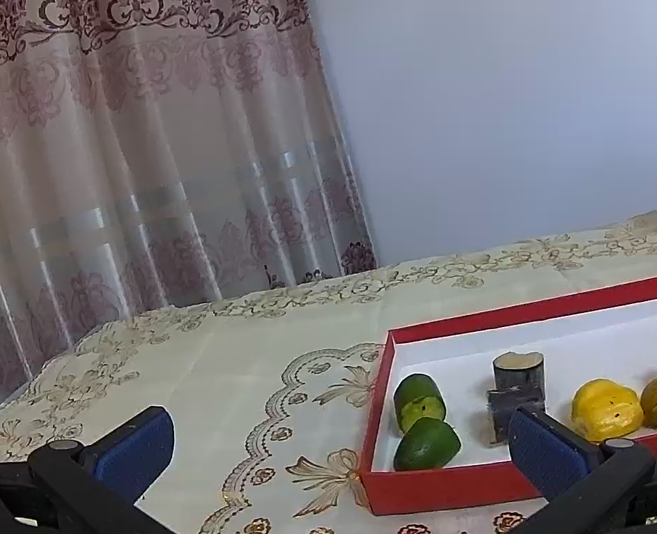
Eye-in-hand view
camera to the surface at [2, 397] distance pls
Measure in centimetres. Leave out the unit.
73.5
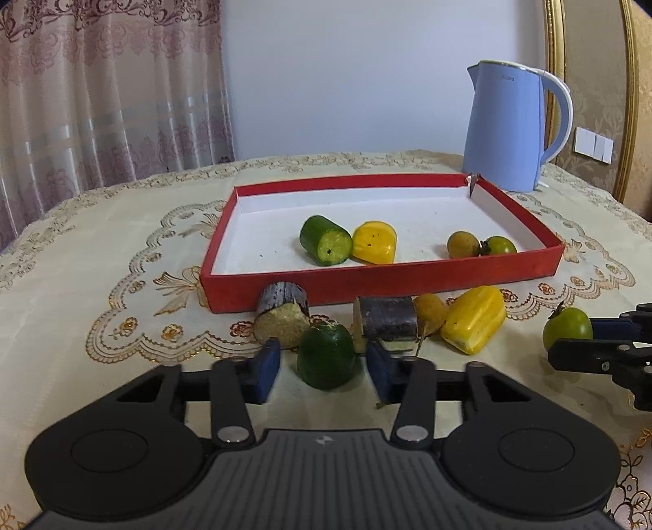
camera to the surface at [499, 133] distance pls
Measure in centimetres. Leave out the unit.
41.7
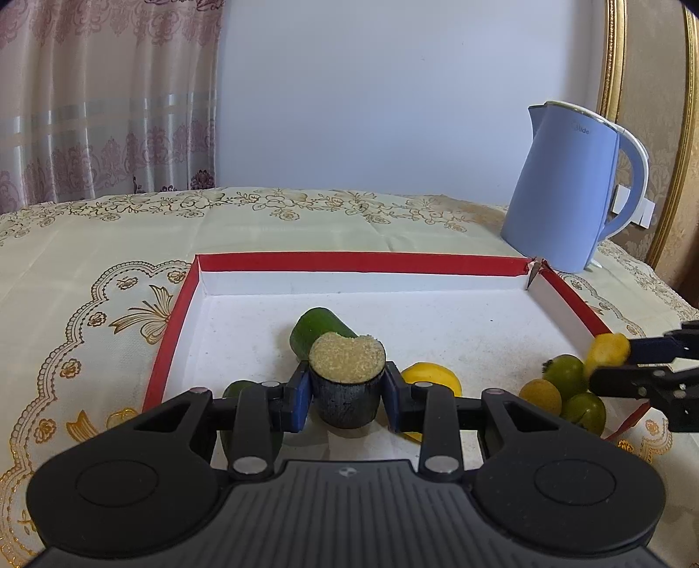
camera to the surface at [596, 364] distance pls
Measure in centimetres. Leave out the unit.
15.5
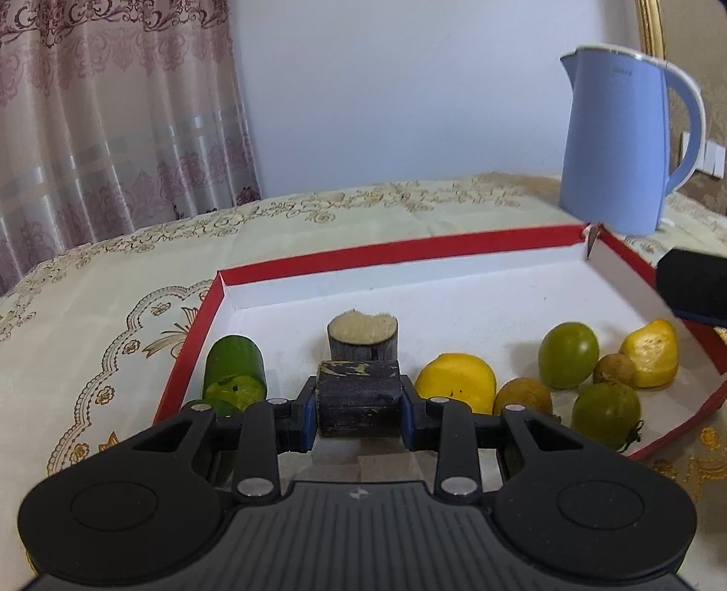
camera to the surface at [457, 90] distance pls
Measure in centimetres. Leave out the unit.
84.3
